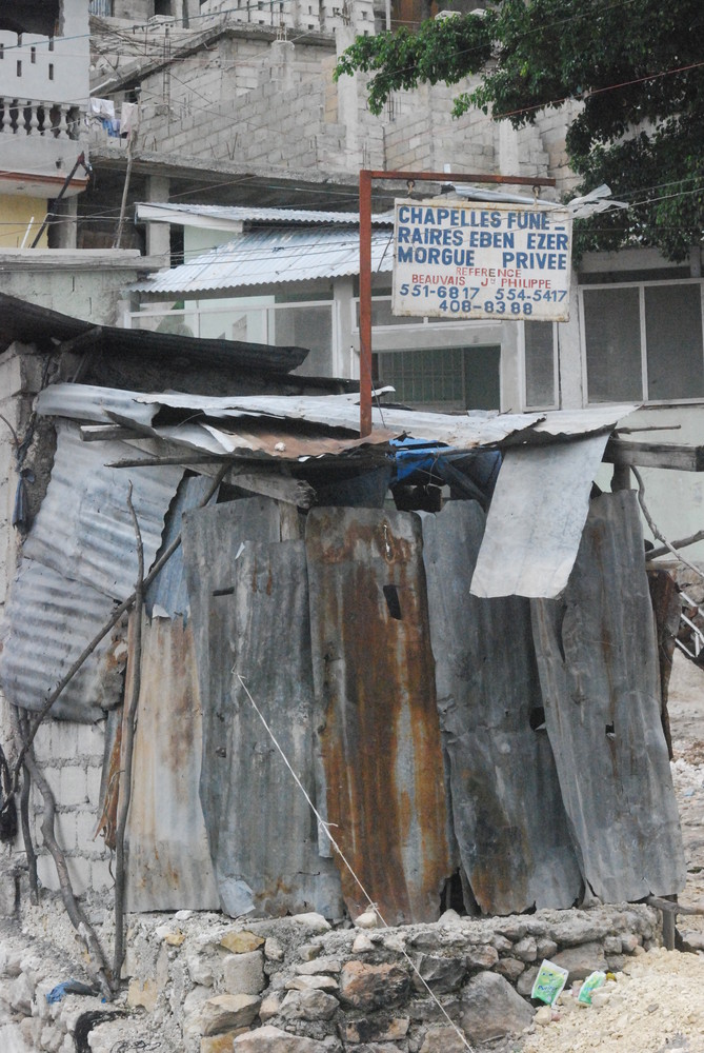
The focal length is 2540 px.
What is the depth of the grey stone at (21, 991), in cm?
1475.0
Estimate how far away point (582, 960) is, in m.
11.734
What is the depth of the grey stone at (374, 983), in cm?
1103.1
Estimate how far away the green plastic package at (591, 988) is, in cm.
1157.8
